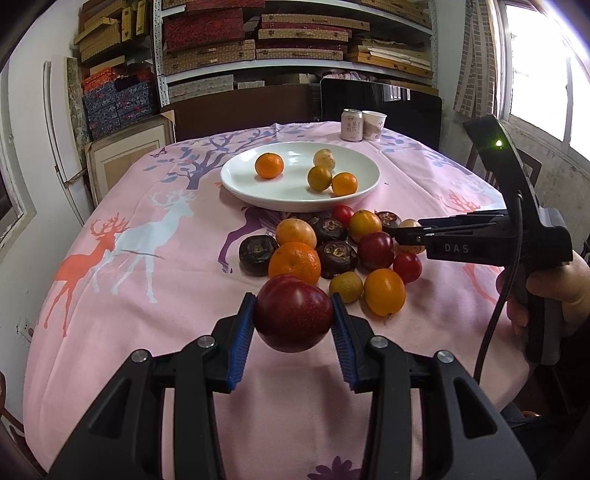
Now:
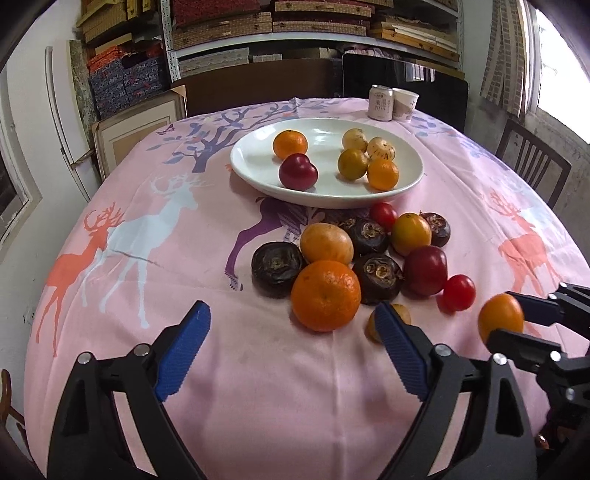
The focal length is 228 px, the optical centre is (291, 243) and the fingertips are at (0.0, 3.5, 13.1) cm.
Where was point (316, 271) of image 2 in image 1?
[285, 248]
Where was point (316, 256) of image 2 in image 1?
[286, 240]
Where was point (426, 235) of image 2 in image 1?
[376, 225]
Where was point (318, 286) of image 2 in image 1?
[286, 258]
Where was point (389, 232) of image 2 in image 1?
[348, 227]
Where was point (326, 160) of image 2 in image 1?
[299, 176]
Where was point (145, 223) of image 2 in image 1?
[149, 228]
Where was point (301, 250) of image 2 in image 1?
[276, 239]
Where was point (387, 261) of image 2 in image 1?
[342, 245]
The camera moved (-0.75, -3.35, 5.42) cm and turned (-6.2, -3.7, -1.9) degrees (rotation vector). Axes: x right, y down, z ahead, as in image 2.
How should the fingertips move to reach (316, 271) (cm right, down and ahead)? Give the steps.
Match in image 1: (285, 248)
Lens distortion: small
Corrected for the turn = (285, 248) rotated by (6.2, 3.7, 1.9) degrees = (300, 223)
Parallax in y = 223 - 271 = -48 px
Pixels from centre = 223 - 243 = -20 px
Depth = (focal length * move down - pixels from centre * move ahead) / parallax = (228 * (-3.35) - (-20) * 5.42) / (-48) = (-763.8 - (-108.4)) / (-48) = -655.4 / (-48) = 13.7 cm
Right of the camera = (x - centre x) * depth / focal length = (316 - 291) * 13.7 / 228 = 1.5 cm
Down from the camera = (y - centre y) * depth / focal length = (271 - 243) * 13.7 / 228 = 1.7 cm
From the fingertips = (right, down, depth) - fingertips = (1.5, 1.7, 13.7) - (0.0, 3.5, 13.1) = (1.5, -1.8, 0.6) cm
Is that point where the fingertips would close? maybe
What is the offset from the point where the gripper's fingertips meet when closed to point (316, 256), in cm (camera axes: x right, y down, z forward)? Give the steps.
Match in image 1: (286, 240)
Lens distortion: small
Corrected for the turn = (286, 240) rotated by (6.2, 3.7, 1.9) degrees = (301, 215)
Parallax in y = 215 - 256 = -41 px
Pixels from centre = 215 - 243 = -28 px
Depth = (focal length * move down - pixels from centre * move ahead) / parallax = (228 * (-3.35) - (-28) * 5.42) / (-41) = (-763.8 - (-151.76)) / (-41) = -612.04 / (-41) = 14.9 cm
Right of the camera = (x - centre x) * depth / focal length = (316 - 291) * 14.9 / 228 = 1.6 cm
Down from the camera = (y - centre y) * depth / focal length = (256 - 243) * 14.9 / 228 = 0.8 cm
From the fingertips = (right, down, depth) - fingertips = (1.6, 0.8, 14.9) - (0.0, 3.5, 13.1) = (1.6, -2.7, 1.8) cm
Is that point where the fingertips would close? no
